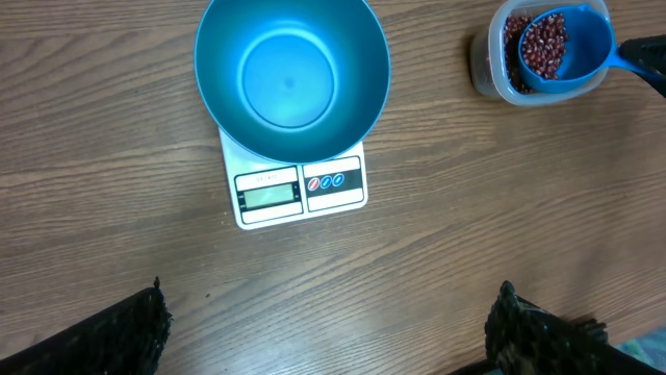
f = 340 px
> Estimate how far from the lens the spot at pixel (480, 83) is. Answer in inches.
16.5 in
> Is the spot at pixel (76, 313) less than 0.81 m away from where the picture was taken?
yes
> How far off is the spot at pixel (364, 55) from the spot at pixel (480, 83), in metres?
0.179 m
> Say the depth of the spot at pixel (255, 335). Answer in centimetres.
39.4 cm
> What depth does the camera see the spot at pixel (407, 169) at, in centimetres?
42.8 cm
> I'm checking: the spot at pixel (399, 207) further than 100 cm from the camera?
no
